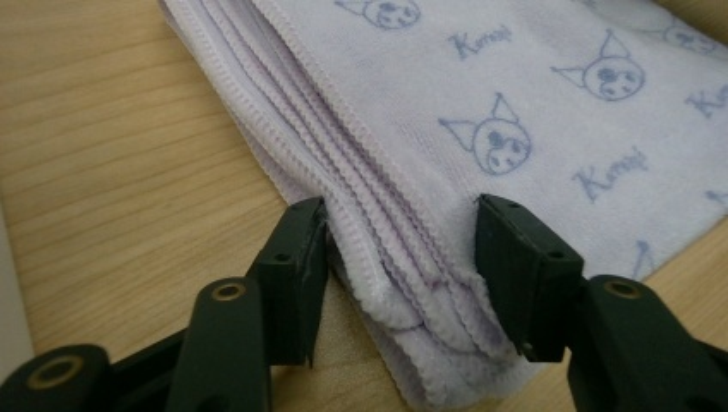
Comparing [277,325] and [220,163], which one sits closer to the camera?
[277,325]

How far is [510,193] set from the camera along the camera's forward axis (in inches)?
3.78

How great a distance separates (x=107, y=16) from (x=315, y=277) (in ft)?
0.480

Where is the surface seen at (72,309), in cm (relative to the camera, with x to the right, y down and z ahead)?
(-7.6, 2.7, 9.7)

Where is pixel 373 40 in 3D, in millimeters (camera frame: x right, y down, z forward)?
(3, -48, 107)

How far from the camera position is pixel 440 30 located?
115 mm

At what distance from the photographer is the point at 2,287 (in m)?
0.092

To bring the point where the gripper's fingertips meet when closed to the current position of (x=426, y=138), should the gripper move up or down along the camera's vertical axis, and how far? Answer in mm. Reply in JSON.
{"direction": "up", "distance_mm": 25}

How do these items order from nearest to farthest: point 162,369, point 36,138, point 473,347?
point 162,369, point 473,347, point 36,138

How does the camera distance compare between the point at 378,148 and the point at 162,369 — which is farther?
the point at 378,148

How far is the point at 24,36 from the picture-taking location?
0.138 m

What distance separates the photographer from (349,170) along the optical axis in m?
0.094

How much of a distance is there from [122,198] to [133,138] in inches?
0.90

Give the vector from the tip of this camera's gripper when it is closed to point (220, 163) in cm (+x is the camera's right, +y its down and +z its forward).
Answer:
(-5.7, -2.1, 0.9)

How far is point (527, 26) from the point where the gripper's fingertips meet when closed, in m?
0.084

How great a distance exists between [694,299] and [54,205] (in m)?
0.201

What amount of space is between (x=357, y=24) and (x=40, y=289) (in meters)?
0.113

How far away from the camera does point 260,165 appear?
12.4 cm

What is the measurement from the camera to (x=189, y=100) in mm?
133

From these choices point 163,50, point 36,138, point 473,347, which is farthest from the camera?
point 163,50

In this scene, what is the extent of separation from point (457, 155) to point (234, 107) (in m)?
0.062

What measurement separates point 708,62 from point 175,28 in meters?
0.197

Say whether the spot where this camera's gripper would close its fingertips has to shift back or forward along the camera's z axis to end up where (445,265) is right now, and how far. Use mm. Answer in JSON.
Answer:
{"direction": "back", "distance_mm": 26}

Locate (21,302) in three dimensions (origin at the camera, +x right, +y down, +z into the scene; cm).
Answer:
(-8.8, 2.5, 9.5)

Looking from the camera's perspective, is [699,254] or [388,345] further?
[699,254]

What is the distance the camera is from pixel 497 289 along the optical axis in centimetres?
8.2

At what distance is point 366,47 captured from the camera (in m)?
0.105
